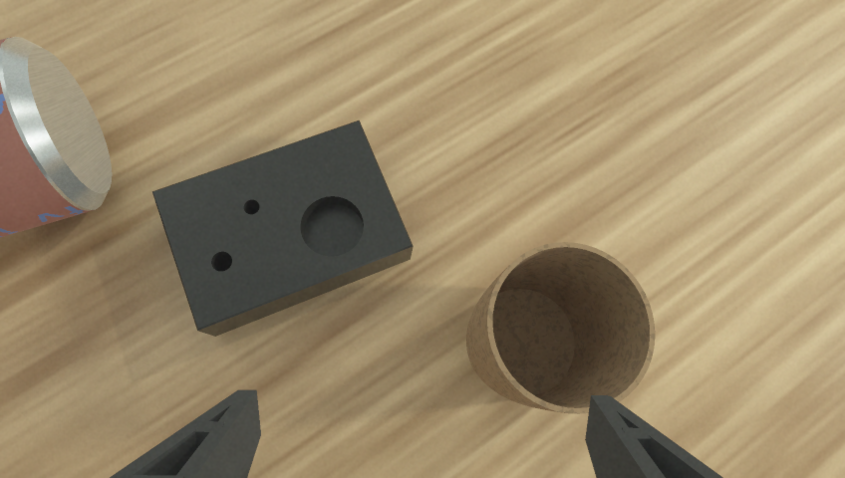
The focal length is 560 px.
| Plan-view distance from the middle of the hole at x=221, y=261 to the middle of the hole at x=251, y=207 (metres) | 0.02 |
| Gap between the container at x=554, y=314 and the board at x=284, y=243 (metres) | 0.03 |
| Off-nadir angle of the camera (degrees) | 15 |
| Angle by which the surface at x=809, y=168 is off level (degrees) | 0 |
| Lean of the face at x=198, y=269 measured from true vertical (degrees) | 90 |
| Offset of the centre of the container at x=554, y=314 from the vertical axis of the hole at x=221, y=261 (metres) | 0.10 |
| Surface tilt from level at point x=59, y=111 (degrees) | 90 |
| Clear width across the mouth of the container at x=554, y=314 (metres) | 0.04 |
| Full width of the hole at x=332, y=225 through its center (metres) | 0.02 |
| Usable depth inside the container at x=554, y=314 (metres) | 0.05 |
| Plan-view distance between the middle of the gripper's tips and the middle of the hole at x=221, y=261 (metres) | 0.07 |
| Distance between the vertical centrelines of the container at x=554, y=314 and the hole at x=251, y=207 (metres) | 0.10 |
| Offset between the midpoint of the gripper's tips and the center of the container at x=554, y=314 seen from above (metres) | 0.04 |
